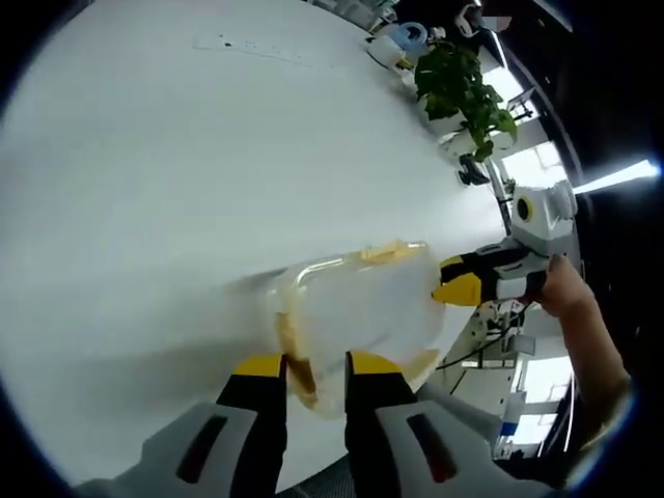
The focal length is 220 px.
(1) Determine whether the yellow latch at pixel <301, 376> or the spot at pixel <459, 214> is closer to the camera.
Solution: yellow latch at pixel <301, 376>
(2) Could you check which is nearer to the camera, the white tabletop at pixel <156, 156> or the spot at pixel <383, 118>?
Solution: white tabletop at pixel <156, 156>
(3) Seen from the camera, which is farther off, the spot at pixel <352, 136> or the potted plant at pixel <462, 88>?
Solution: potted plant at pixel <462, 88>
